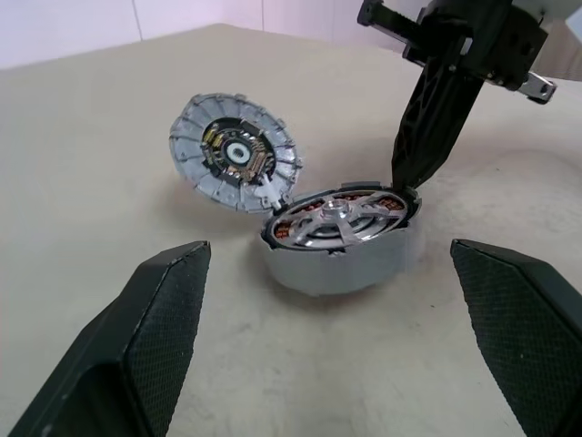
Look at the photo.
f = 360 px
(1) A tool is carried from the lid straight over to the spoked rotor. Does it head right or left in the picture?
(1) right
(2) left
Solution: 1
(2) In this photo, which edge of the spoked rotor faces toward the lid: right or left?
(1) right
(2) left
Solution: 2
(3) If the picture loses rows of pixels from its top, does the motor housing outlast the lid?
(1) yes
(2) no
Solution: 1
(4) Which side of the photo, bottom or top, should a crop start from so that the motor housing disappears before the lid?
(1) bottom
(2) top
Solution: 1
